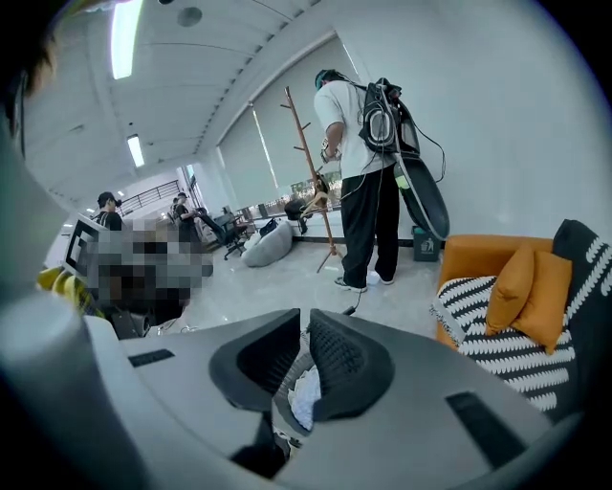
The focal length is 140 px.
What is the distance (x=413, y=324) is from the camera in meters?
0.66

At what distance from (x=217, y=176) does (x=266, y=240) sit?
2.68 metres

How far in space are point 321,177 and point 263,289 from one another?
1229mm

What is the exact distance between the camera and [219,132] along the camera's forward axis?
7.928ft

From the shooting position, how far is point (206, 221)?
2.15 metres

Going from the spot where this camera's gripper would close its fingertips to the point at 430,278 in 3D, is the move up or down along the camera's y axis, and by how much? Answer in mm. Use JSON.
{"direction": "down", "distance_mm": 249}

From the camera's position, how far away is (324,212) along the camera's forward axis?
4.189 feet

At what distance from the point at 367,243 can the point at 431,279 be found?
2.122 feet

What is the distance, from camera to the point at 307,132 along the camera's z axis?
5.330ft

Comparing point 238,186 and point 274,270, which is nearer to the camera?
point 274,270

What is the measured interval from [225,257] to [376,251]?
252.5 cm

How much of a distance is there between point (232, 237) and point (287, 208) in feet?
4.02

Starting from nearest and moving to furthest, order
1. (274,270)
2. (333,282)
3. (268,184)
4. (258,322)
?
(258,322) < (333,282) < (274,270) < (268,184)

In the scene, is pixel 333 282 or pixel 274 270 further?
pixel 274 270

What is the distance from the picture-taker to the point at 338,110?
0.60 metres

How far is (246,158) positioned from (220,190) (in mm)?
1377

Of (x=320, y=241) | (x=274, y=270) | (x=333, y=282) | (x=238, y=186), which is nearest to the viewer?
(x=333, y=282)

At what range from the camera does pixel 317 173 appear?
1.17 meters

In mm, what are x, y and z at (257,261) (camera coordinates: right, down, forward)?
(-650, 292, 1860)

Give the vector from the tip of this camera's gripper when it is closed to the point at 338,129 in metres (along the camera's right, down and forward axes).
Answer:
(0.176, -0.625, 0.527)

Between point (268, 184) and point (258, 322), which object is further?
point (268, 184)

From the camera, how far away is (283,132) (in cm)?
181.5

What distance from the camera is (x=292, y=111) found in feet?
3.21

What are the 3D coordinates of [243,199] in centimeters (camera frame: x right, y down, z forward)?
(-141.3, -90.6, 302.8)

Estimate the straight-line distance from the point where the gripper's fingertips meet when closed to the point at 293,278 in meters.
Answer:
1.44

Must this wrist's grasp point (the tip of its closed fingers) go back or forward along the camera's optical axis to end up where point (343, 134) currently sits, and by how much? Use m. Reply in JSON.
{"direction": "forward", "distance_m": 0.558}

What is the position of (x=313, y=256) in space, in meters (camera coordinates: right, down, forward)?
(0.086, 0.203, 1.805)
